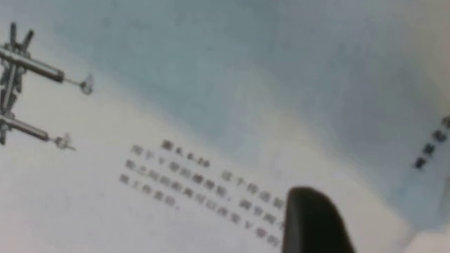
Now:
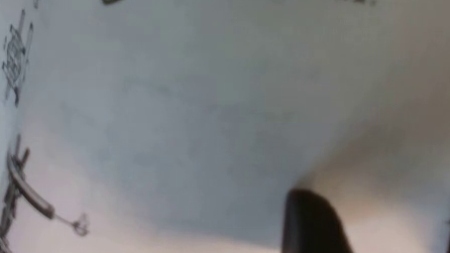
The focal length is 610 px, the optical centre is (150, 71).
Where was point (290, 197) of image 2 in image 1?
on the gripper
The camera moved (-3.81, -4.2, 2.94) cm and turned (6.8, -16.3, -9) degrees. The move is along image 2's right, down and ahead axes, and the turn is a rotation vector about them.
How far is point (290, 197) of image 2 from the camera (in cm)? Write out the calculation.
Match in image 1: it moves with the camera, so can't triangulate
Depth ≈ 11.2 cm
